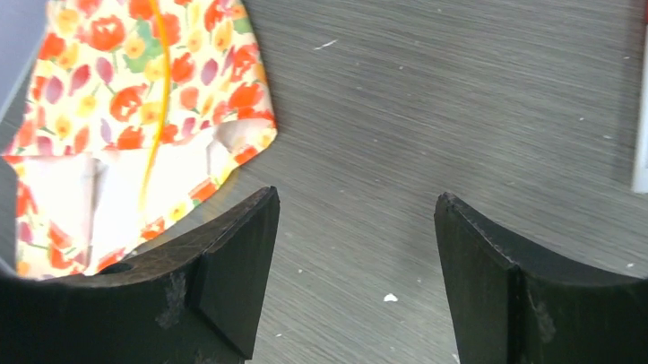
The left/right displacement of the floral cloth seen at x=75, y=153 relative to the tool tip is 31.5 cm to the left.
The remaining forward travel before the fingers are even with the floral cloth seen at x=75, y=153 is 19.2 cm.
